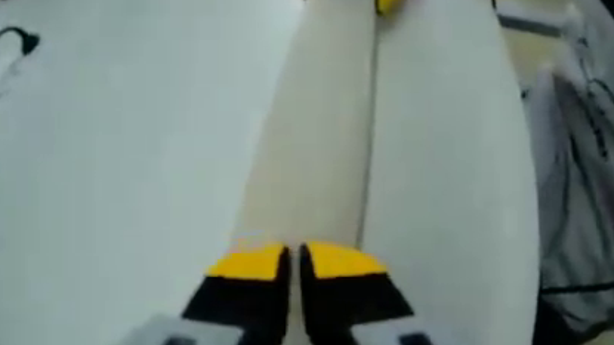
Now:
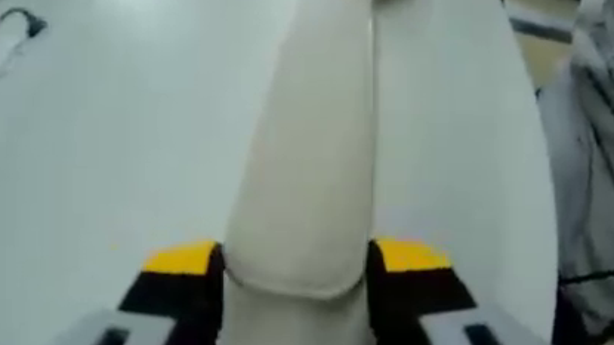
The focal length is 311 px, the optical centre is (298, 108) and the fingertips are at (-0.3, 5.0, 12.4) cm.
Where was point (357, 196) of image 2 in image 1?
[351, 209]
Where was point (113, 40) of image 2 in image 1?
[109, 56]
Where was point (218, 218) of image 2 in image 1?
[220, 234]
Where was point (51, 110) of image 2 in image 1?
[53, 130]
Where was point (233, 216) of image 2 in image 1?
[235, 232]
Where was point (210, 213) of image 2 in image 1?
[213, 230]
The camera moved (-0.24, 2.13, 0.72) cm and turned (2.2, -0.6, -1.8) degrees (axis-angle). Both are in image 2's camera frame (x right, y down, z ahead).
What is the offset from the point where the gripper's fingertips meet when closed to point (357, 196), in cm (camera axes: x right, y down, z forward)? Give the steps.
Same point in image 1: (351, 209)
Lens distortion: too large to triangulate
Estimated depth ≈ 13.2 cm
Right of the camera ≈ 2.6 cm
Down from the camera ≈ 3.9 cm
From the fingertips = (right, down, depth) - fingertips = (2.6, 3.9, 13.2) - (-0.3, 5.0, 12.4) = (2.9, -1.1, 0.8) cm
Would the fingertips close on that exact spot? maybe
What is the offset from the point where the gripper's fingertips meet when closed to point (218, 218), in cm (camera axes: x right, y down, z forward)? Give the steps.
Same point in image 1: (220, 234)
Lens distortion: too large to triangulate
Estimated depth ≈ 14.7 cm
Right of the camera ≈ -4.1 cm
Down from the camera ≈ 5.6 cm
From the fingertips = (right, down, depth) - fingertips = (-4.1, 5.6, 14.7) - (-0.3, 5.0, 12.4) = (-3.8, 0.6, 2.3) cm
Would the fingertips close on that exact spot? no
